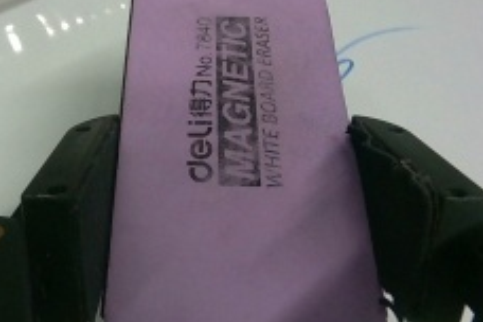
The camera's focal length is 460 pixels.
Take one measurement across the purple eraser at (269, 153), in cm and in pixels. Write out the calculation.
Actual size ≈ 4.5 cm
Opposite edges: (119, 153), (352, 153)
Size in the image = 352 − 119 = 233 px
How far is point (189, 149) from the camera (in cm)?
8.7
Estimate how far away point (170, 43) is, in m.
0.099
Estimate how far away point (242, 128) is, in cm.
8.9
